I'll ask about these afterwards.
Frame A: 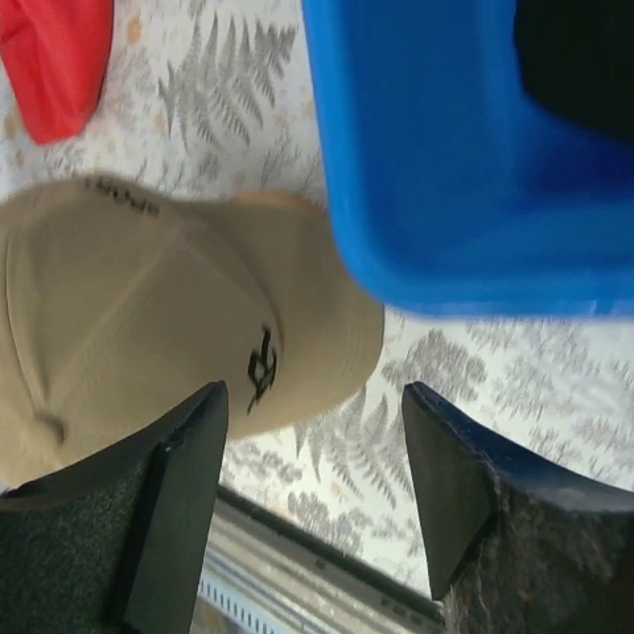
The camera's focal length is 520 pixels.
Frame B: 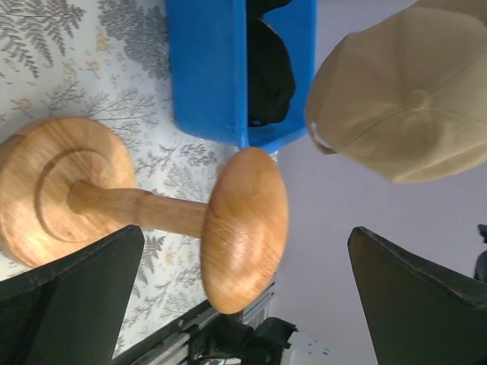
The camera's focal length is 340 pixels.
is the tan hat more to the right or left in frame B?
right
